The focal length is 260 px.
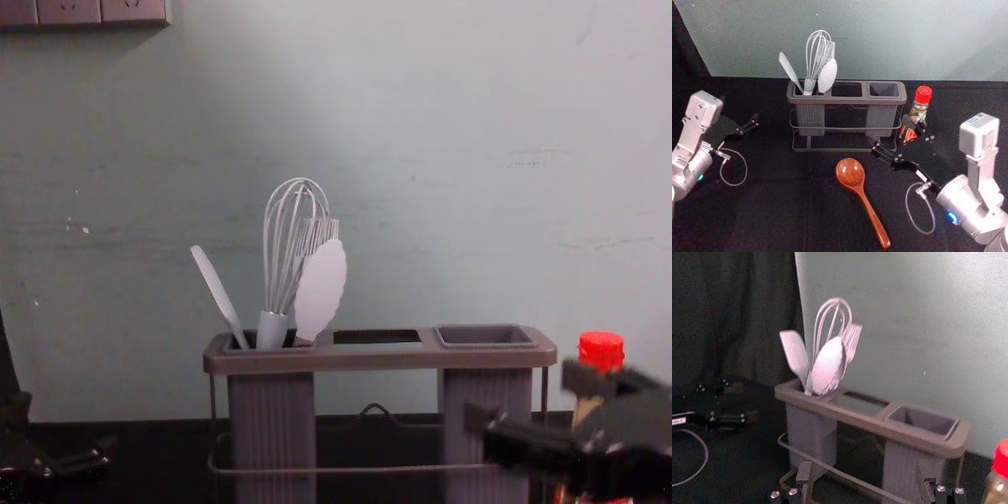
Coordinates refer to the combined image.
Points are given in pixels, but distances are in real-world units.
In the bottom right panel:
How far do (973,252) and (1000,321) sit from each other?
18.9 centimetres

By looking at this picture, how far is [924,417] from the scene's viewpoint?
0.28 meters

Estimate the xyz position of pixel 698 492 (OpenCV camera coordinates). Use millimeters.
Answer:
(-207, 168, 380)

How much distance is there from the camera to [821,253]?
2.913 feet

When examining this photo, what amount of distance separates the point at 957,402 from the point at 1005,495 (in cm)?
57.6

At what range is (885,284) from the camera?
78.8 cm

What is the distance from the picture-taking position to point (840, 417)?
283 millimetres

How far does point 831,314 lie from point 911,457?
761 millimetres

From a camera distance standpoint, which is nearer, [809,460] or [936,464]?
[936,464]

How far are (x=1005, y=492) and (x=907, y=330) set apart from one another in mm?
619

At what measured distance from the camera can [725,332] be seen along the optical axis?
0.86 metres

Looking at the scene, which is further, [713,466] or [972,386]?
[972,386]

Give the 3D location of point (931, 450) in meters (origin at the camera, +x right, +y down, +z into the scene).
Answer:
(0.082, 0.065, 0.228)

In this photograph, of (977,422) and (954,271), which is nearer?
(954,271)

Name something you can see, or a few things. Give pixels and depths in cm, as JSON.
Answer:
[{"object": "dark curtain", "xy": [716, 295], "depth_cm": 80.3}]

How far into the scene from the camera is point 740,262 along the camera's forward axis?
832 mm

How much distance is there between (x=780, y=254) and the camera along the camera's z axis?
87.8cm

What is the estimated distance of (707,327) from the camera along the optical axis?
81.2cm
